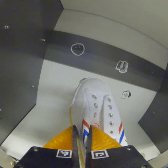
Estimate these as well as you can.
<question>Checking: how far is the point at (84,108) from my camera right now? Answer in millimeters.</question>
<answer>154 millimeters</answer>
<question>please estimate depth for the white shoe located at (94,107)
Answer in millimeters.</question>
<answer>159 millimeters</answer>
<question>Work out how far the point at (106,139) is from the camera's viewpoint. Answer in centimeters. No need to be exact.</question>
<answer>9 centimeters</answer>
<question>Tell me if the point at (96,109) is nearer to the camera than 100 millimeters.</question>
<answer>no</answer>
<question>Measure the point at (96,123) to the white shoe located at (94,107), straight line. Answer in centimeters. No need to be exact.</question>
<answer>3 centimeters</answer>
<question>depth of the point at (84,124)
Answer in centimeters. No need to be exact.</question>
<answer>14 centimeters</answer>
